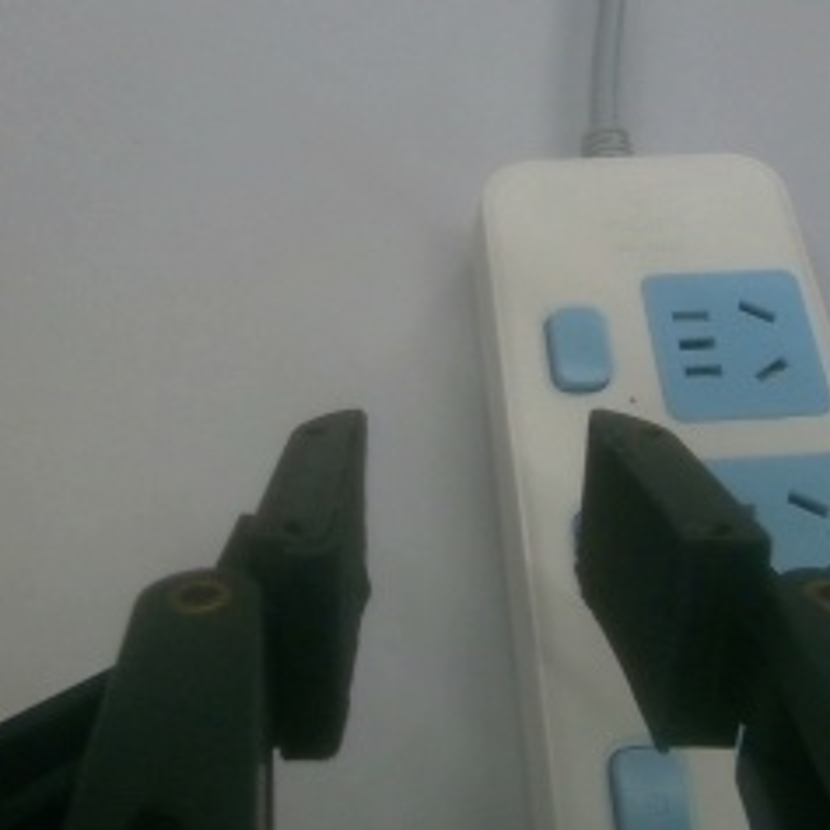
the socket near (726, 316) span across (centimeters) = 3
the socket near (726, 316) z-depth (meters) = 0.16
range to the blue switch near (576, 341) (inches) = 6
